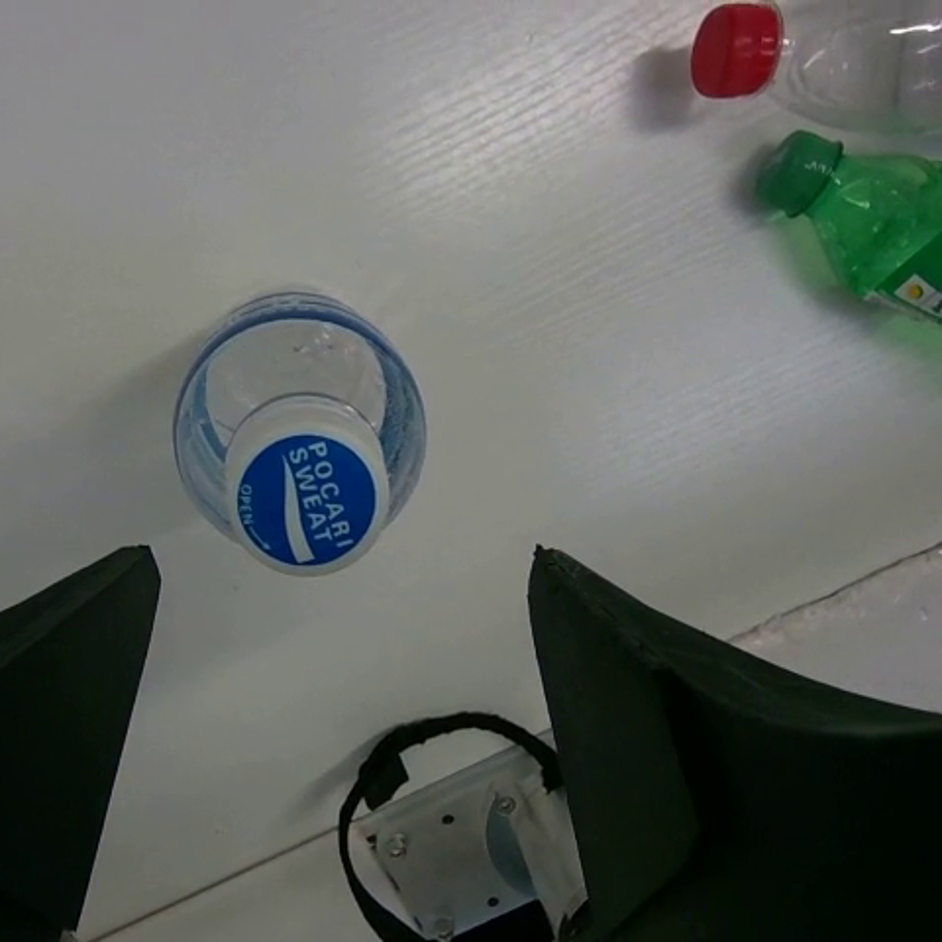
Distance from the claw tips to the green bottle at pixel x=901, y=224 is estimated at 11.5 inches.
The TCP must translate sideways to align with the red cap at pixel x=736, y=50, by 5.6 inches right.
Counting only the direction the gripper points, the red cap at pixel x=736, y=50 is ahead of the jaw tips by 8.4 inches.
